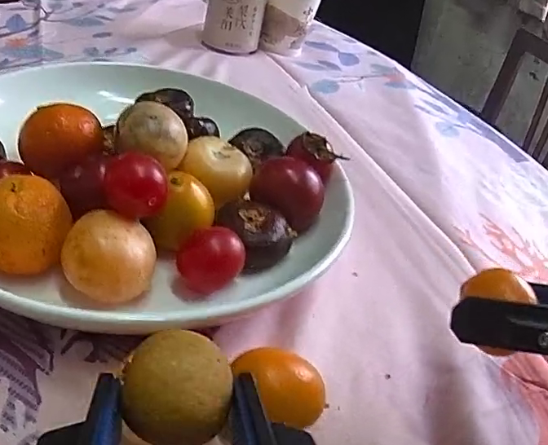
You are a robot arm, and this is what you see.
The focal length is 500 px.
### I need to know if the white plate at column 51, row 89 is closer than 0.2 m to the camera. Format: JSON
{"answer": false}

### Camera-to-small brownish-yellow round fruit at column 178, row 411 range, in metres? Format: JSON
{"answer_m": 0.103}

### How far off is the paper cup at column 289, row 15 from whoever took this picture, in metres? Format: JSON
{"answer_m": 0.550}

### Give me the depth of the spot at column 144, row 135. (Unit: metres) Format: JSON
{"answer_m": 0.240}

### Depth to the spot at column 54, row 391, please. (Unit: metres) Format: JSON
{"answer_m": 0.177}

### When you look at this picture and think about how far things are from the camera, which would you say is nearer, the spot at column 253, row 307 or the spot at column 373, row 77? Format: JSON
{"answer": "spot at column 253, row 307"}

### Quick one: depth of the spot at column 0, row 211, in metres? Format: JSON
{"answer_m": 0.188}

